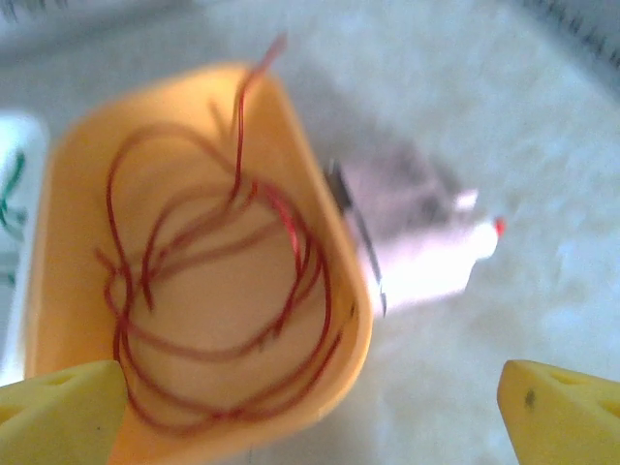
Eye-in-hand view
Prompt: From the fingertips, how far forward (along the gripper axis) is the orange bin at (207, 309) in m?
Response: approximately 0.133 m

Prompt: Looking at the image, how far left or right of the fingertips is the orange bin in m?
Response: left 0.066 m

